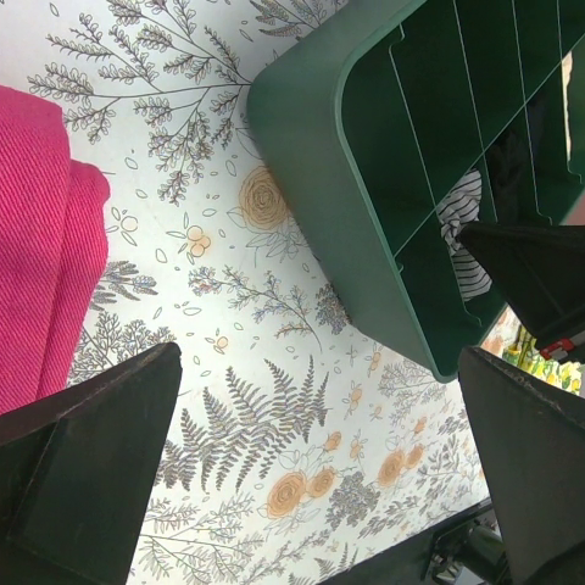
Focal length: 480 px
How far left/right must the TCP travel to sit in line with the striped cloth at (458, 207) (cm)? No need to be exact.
From here, 9 cm right.
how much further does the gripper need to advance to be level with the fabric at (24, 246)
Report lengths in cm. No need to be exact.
4 cm in the pointing direction.
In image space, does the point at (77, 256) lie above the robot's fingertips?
Yes.
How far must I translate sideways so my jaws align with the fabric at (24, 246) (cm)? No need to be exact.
From here, 11 cm left.
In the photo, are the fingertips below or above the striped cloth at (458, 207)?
In the photo, the fingertips are below the striped cloth at (458, 207).
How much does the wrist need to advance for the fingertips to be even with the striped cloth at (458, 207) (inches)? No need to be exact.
About 7 in.
